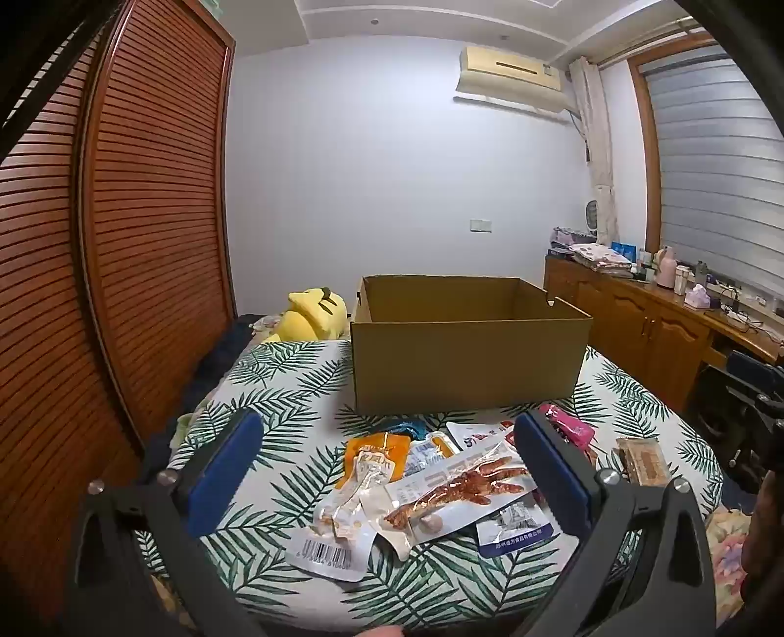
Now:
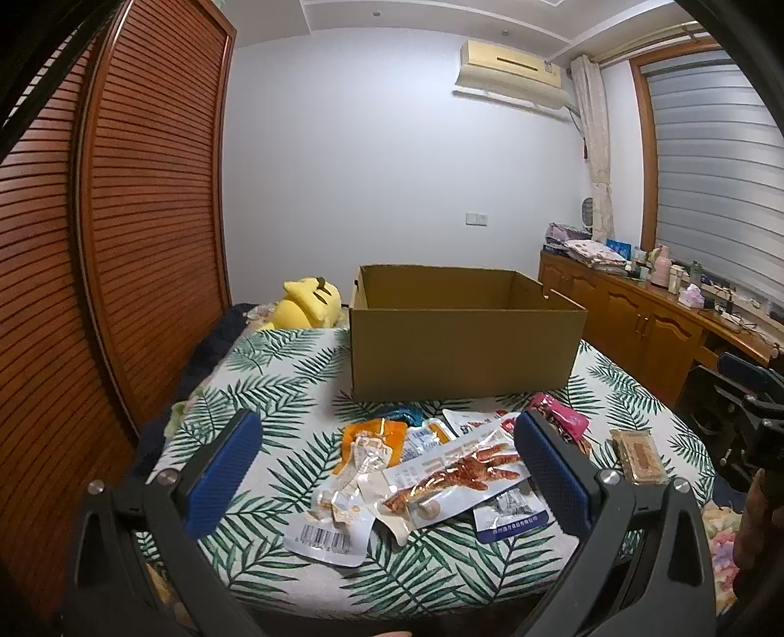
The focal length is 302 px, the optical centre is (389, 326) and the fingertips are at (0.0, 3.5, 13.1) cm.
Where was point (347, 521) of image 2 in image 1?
[348, 536]
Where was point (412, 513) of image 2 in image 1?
[414, 528]
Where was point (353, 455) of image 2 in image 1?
[356, 470]
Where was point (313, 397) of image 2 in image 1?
[317, 410]
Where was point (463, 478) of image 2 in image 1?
[466, 493]
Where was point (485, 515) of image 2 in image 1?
[488, 530]
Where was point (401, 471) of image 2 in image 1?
[403, 486]
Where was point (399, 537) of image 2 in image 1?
[400, 552]
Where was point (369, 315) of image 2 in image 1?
[371, 328]
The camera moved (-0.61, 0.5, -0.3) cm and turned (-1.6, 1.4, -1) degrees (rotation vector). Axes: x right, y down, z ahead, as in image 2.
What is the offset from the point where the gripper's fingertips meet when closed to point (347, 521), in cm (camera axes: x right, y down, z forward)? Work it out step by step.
Match in image 1: (348, 536)
Lens distortion: too large to triangulate
Depth ~ 18.8 cm
Right of the camera ~ -3.2 cm
Down from the camera ~ 14.5 cm
From the fingertips = (right, down, depth) - fingertips = (-3.2, 14.5, 18.8) - (0.0, 3.5, 13.1) = (-3.2, 11.0, 5.7) cm
Between the fingers? no
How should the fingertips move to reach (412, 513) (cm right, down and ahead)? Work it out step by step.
Match in image 1: (414, 528)
Lens distortion: too large to triangulate
Depth ~ 20.4 cm
Right of the camera ~ 1.8 cm
Down from the camera ~ 14.7 cm
From the fingertips = (right, down, depth) - fingertips = (1.8, 14.7, 20.4) - (0.0, 3.5, 13.1) = (1.8, 11.2, 7.3) cm
Between the fingers? no
